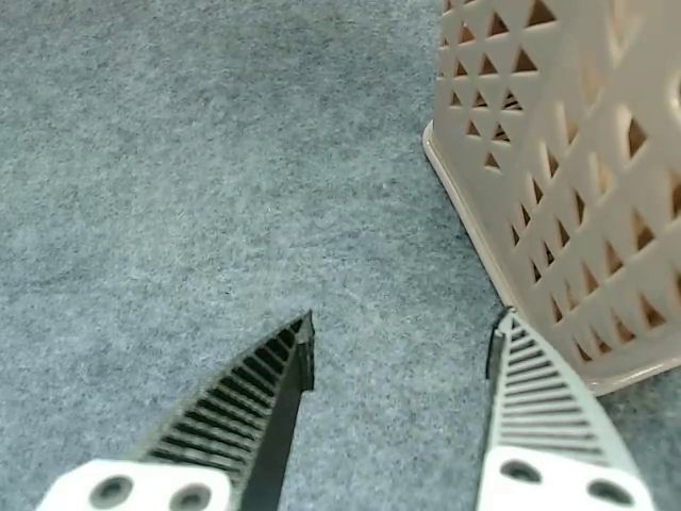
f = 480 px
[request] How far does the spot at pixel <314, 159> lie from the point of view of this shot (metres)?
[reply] Maybe 0.240 m.
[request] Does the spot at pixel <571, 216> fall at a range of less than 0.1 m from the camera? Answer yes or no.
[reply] No
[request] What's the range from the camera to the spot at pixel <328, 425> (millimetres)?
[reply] Estimated at 188 mm.
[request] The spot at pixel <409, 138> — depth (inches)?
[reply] About 9.4 in.
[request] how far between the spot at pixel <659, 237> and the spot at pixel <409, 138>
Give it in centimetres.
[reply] I get 15.1 cm.
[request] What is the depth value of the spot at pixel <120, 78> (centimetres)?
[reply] Somewhere near 27.7 cm.
